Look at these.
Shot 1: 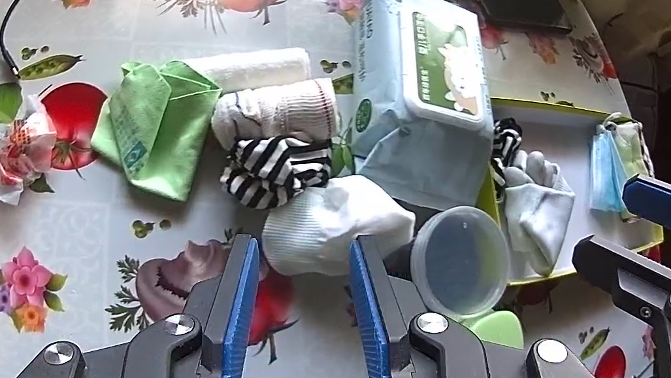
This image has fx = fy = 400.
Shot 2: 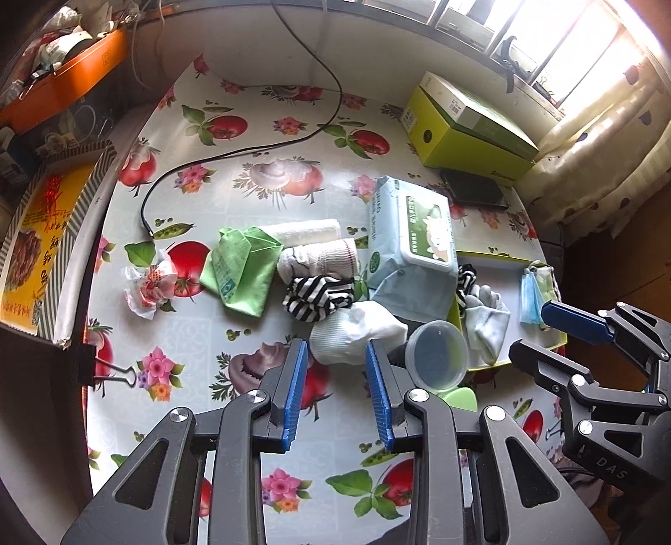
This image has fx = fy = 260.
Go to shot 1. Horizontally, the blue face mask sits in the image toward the right.
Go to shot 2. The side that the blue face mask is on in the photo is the right.
